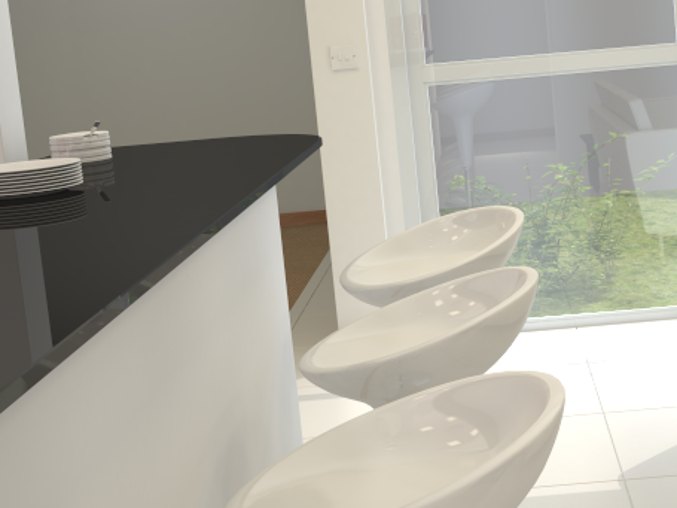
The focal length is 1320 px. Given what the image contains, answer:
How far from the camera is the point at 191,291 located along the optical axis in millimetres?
2248

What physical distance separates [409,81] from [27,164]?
3.46m

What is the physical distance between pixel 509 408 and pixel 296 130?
8.51m

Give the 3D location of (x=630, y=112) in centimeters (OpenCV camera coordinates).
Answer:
(133, -64, 590)

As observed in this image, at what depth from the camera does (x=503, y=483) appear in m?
1.47

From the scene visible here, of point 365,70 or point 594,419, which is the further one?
point 365,70

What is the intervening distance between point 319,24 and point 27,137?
16.7 feet

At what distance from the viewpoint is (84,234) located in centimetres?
197

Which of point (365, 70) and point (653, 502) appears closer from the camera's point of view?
point (653, 502)

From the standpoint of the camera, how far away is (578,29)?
19.2ft

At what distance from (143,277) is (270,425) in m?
1.35

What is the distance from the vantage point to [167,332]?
6.80 feet

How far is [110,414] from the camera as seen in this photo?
176cm

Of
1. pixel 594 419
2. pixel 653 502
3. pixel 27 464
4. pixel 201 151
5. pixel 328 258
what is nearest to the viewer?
pixel 27 464

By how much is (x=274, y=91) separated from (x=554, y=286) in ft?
14.8

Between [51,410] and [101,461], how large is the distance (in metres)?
0.19

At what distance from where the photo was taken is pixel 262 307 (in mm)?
2884

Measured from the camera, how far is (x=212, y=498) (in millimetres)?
2284

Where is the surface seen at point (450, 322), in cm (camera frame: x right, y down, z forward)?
(21, 13, 251)

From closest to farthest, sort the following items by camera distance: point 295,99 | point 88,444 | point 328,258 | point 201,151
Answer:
point 88,444, point 201,151, point 328,258, point 295,99

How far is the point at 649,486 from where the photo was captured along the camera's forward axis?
4017 mm

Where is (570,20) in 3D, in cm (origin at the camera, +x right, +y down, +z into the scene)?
(105, -106, 586)

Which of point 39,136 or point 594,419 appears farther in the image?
point 39,136
